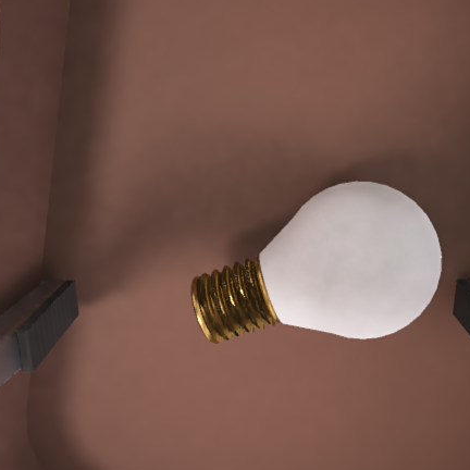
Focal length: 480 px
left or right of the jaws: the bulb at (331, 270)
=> Right
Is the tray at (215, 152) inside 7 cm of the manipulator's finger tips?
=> Yes
